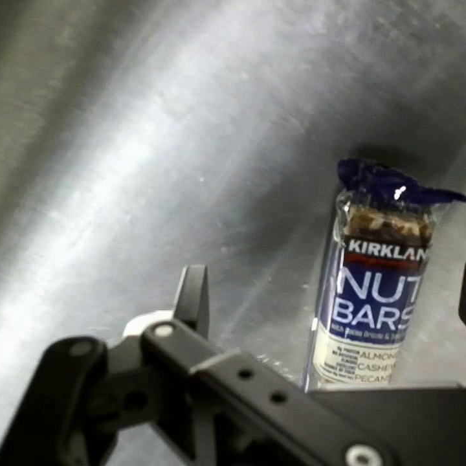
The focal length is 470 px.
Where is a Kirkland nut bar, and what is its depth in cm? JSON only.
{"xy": [389, 209], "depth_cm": 16.1}
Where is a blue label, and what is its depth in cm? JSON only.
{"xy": [372, 296], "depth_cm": 17.2}
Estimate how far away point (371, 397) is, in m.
0.091
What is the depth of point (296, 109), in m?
0.163
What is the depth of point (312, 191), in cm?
17.6
